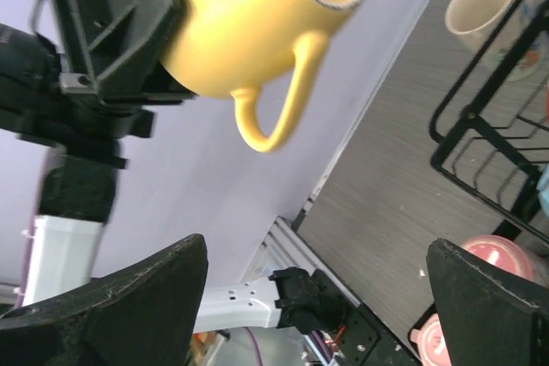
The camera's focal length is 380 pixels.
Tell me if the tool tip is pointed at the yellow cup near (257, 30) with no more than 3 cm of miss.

nope

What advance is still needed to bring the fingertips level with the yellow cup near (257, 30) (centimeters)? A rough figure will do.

About 8 cm.

